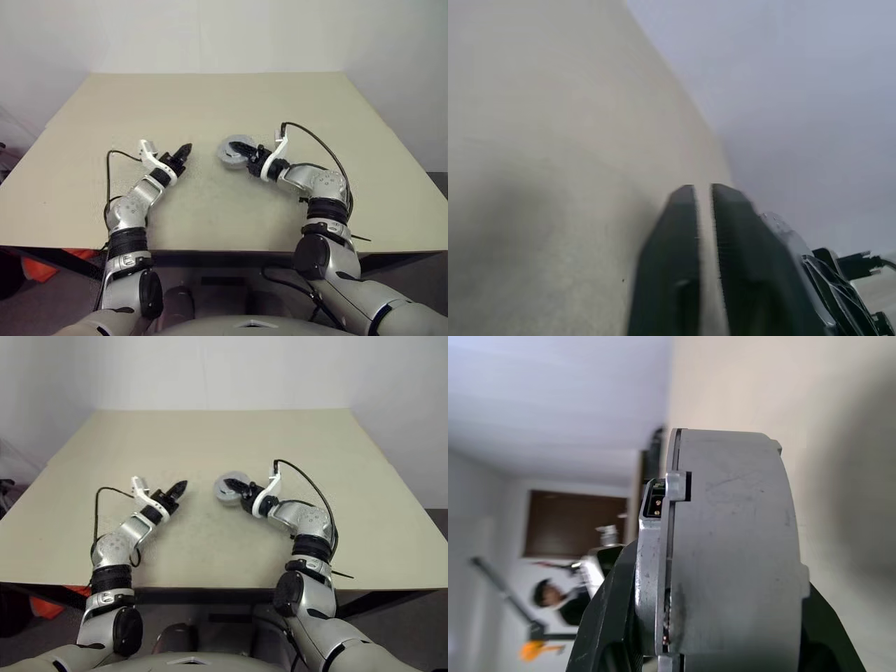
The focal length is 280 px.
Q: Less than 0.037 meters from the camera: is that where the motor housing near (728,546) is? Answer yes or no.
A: no
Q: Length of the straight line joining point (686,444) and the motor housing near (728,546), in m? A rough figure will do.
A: 0.03 meters
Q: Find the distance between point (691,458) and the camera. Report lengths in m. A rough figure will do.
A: 0.07 meters
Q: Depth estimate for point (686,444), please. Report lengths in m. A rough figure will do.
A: 0.08 meters
